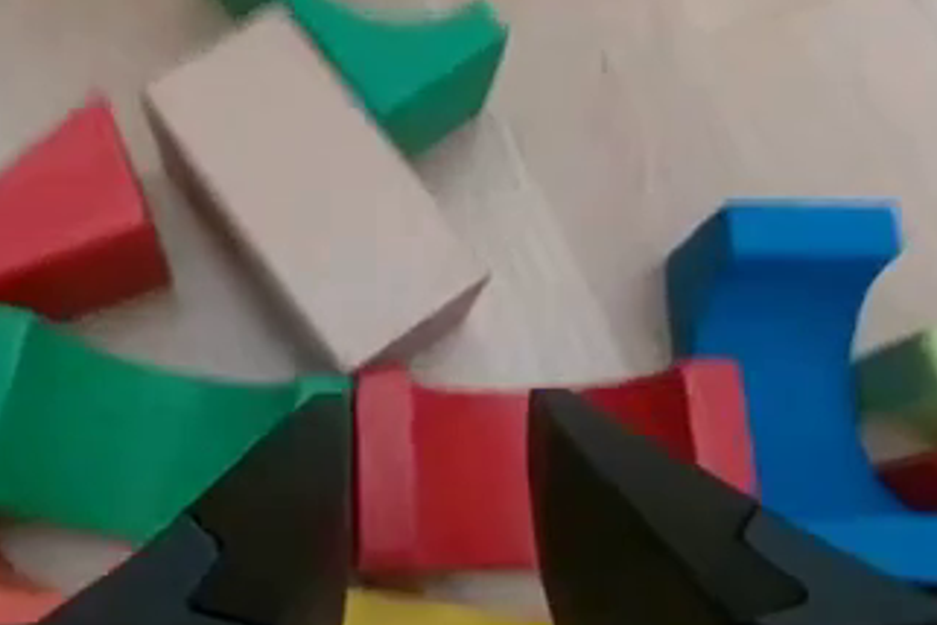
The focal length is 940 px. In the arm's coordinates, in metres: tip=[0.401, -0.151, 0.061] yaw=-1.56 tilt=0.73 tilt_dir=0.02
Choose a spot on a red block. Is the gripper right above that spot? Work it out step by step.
Red block: pixel (439, 465)
Where the gripper would land: (417, 473)
Gap right in the image ≈ 0.004 m
Gap up in the image ≈ 0.003 m
Image right, in the arm's axes = (cos(yaw), sin(yaw)) = (cos(-1.56), sin(-1.56)) = (0.011, -1.000)
Image up, in the arm's axes = (-sin(yaw), cos(yaw)) = (1.000, 0.011)
Move = gap right * image right + gap up * image up = 0.004 * (0.011, -1.000) + 0.003 * (1.000, 0.011) = (0.003, -0.004) m
Target = tip + move = (0.401, -0.151) + (0.003, -0.004) = (0.404, -0.155) m
Length of the move = sqrt(0.003^2 + (-0.004)^2) = 0.005 m
Lined up (within 0.02 m)? 0.005 < 0.02, so yes
